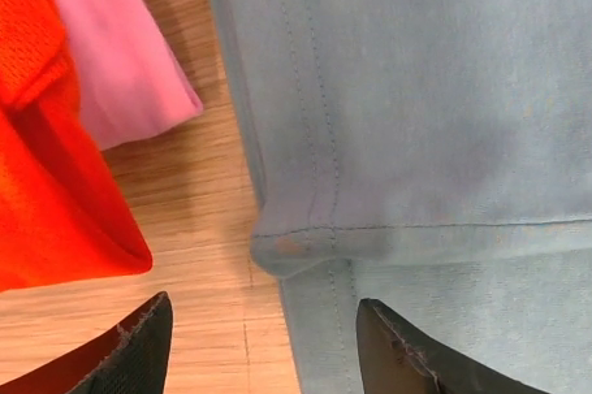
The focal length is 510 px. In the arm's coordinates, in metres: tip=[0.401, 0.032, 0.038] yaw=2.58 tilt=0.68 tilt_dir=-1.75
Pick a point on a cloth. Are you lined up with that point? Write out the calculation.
Cloth: pixel (138, 94)
Going straight down, the gripper lands at: (290, 283)
Offset right in the image ≈ -0.039 m
Offset up in the image ≈ 0.060 m
Image right, in the arm's axes = (cos(yaw), sin(yaw)) = (cos(2.58), sin(2.58)) = (-0.846, 0.533)
Image up, in the arm's axes = (-sin(yaw), cos(yaw)) = (-0.533, -0.846)
Move = offset right × image right + offset up × image up = -0.039 × (-0.846, 0.533) + 0.060 × (-0.533, -0.846) = (0.001, -0.072) m
Target = tip + move = (0.401, 0.032) + (0.001, -0.072) = (0.402, -0.040) m
Distance to move = √(0.001² + (-0.072)²) = 0.072 m
Lined up (within 0.02 m)? 0.072 ≥ 0.02, so no
